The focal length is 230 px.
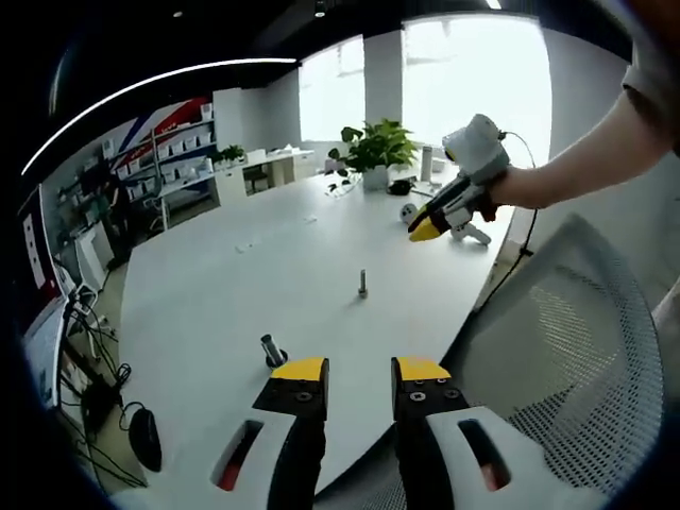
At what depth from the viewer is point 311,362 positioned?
0.10 metres

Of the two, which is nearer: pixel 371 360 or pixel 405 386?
pixel 405 386

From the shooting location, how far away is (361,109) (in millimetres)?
2894

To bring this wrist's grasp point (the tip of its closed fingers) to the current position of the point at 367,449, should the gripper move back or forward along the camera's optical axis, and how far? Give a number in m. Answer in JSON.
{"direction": "forward", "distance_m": 0.071}

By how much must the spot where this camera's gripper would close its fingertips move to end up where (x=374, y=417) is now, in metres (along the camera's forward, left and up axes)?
(0.110, -0.024, -0.153)

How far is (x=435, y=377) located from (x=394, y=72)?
307.5 cm

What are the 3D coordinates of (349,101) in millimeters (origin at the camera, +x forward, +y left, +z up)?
(2970, 139, 2507)

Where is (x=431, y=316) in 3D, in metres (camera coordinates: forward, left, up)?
(0.382, -0.134, -0.105)

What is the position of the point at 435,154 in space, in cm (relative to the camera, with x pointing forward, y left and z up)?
(237.5, -92.4, 123.5)

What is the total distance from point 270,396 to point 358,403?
23.5 cm

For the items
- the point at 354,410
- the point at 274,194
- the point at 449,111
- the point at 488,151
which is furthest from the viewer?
the point at 449,111

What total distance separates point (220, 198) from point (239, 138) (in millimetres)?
3087

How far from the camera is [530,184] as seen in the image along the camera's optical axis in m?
0.20

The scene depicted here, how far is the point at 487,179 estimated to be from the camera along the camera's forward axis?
0.23 metres

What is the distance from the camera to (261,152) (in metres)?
3.00

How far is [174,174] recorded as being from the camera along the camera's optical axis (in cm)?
369.0

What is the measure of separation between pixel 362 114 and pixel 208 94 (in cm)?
433.2

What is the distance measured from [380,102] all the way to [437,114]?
75.3 cm

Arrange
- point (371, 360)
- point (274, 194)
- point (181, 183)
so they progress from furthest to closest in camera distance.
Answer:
point (181, 183)
point (274, 194)
point (371, 360)

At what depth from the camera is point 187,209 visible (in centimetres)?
369.0

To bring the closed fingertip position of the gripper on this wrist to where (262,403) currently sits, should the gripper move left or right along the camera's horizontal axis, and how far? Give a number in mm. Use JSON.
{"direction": "left", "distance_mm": 32}

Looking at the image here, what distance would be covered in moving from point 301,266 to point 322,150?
12.798 ft

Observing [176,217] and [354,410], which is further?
[176,217]

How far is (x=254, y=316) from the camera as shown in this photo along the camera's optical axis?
389mm

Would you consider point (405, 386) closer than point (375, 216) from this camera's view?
Yes

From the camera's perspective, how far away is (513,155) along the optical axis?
5.779 ft

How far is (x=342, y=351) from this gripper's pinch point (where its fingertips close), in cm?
22.6
